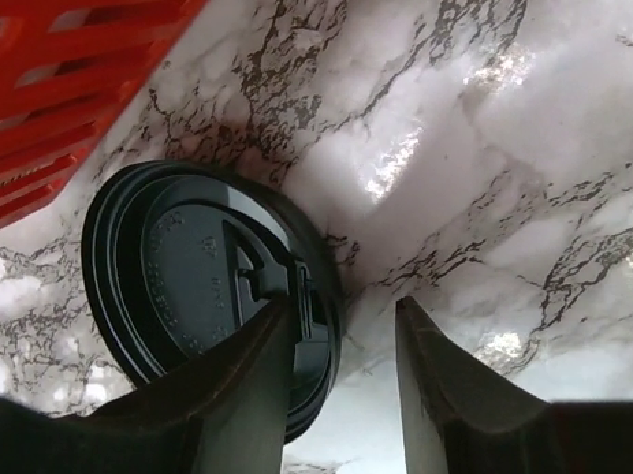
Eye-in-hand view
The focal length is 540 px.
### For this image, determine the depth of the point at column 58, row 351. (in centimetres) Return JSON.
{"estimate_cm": 22.6}

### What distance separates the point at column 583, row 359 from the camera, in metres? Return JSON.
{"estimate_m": 0.139}

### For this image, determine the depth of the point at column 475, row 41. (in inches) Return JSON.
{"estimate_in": 4.9}

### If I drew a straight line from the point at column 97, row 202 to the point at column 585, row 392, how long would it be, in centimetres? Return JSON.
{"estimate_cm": 15.0}

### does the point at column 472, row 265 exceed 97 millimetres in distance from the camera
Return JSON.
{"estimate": true}

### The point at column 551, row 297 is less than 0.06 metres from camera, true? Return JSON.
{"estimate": false}

